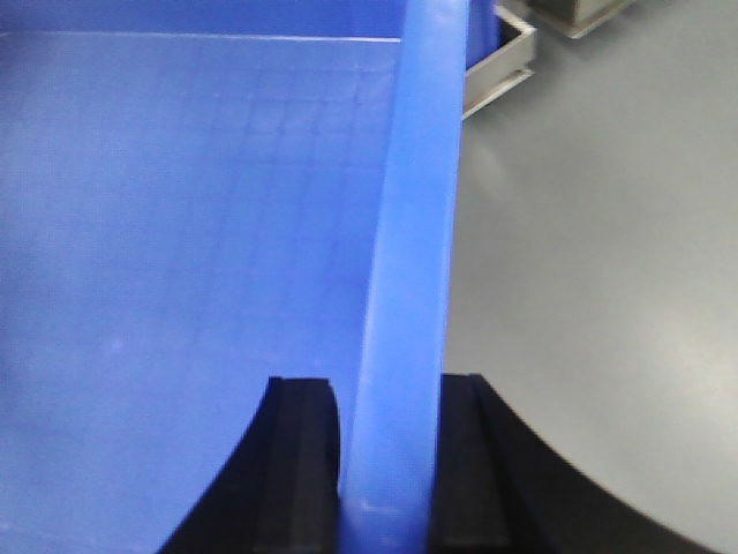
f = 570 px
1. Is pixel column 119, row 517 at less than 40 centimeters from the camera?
yes
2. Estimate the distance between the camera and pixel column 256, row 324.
26.8 centimeters
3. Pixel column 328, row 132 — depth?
29.7 centimeters
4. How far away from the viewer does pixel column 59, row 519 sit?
26.2 centimeters
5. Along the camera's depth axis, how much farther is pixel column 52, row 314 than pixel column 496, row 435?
20.5 centimeters
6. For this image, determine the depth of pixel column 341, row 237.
30.6 centimeters
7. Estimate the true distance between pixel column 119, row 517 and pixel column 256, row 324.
10.5 centimeters
